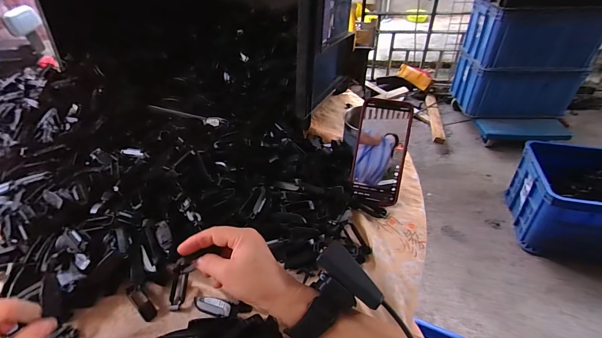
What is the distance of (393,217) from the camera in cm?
48.8

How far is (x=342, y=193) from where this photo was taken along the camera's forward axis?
0.486 meters

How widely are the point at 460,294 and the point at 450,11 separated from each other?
2.039 meters

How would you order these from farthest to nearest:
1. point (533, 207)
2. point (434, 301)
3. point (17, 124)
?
point (533, 207) → point (434, 301) → point (17, 124)

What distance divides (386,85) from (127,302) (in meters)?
2.581

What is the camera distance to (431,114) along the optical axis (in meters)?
2.327

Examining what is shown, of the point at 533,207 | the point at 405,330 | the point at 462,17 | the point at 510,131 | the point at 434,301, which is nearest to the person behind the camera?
the point at 405,330

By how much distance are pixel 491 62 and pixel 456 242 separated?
1081mm

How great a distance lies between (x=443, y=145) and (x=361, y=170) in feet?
5.766

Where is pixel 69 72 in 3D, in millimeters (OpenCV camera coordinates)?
(-500, -208, 692)

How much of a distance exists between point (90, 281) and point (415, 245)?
1.360 feet

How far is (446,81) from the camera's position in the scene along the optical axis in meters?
2.624

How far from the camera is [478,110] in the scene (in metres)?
1.993

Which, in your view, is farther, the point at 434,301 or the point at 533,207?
the point at 533,207

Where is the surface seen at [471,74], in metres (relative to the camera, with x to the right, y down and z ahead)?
(1.079, -0.599, 2.033)

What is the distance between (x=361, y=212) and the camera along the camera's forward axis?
49.5 cm

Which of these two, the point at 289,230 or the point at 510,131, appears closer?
the point at 289,230

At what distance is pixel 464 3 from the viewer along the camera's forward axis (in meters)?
2.245

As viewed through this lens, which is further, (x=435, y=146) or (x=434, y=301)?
(x=435, y=146)

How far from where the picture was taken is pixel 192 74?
2.404 feet

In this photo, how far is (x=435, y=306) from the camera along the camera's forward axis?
1.247 m

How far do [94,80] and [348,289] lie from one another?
69.4cm

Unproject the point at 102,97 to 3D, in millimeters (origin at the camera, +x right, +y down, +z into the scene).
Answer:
(-417, -151, 675)
